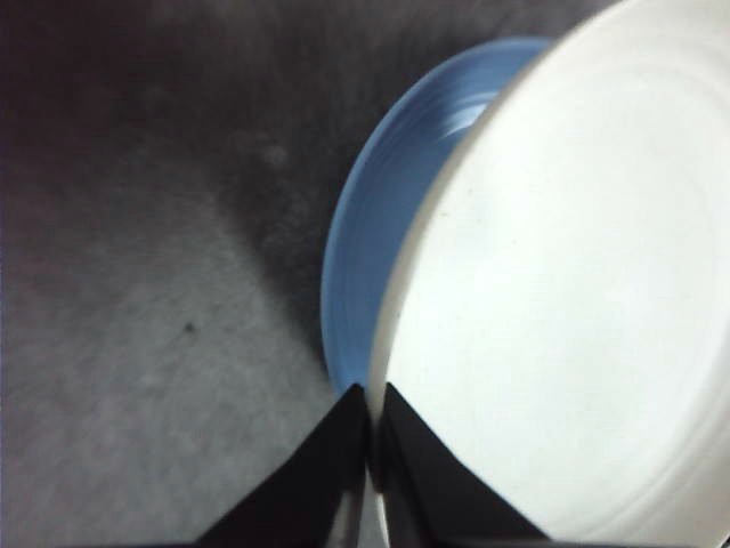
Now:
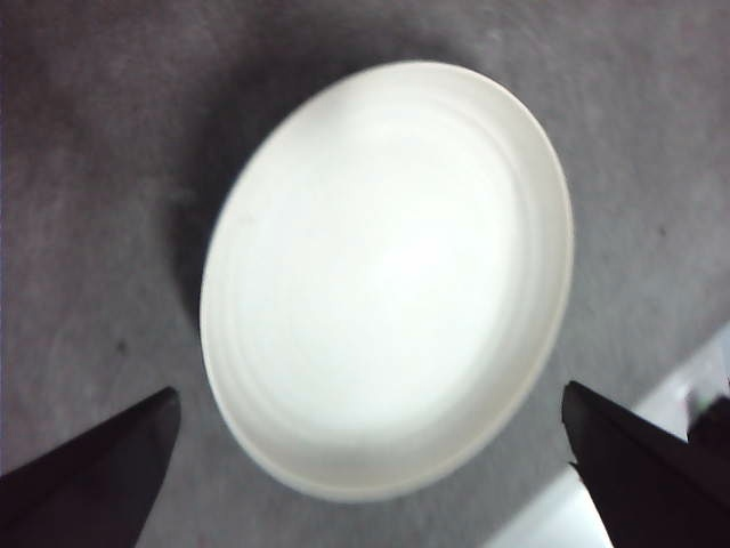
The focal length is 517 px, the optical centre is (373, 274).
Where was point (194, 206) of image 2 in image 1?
[286, 168]
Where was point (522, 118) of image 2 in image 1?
hidden
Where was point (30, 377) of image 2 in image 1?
[80, 357]
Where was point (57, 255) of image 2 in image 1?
[131, 208]
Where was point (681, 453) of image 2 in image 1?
on the gripper
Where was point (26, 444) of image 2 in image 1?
[64, 444]
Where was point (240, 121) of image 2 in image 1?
[341, 79]
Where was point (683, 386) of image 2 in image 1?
out of view
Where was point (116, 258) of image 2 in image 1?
[197, 220]
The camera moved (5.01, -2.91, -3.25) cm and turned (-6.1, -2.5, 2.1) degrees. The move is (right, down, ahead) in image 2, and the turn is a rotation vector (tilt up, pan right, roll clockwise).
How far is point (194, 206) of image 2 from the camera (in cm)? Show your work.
Match in image 1: (286, 168)
Lens distortion: small
Corrected for the turn = (286, 168) rotated by (6.1, 2.5, -2.1) degrees = (302, 113)
Shift in x = 302 − 194 = 108 px
Pixels from centre = 302 − 373 = -71 px
Depth = (focal length × move right − pixels from centre × move ahead) / shift = (517 × 5.01 − (-71) × (-3.25)) / 108 = (2590.17 − 230.75) / 108 = 2359.42 / 108 = 21.8 cm
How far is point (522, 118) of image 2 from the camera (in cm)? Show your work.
Match in image 1: hidden, so can't triangulate
Depth ≈ 25.4 cm
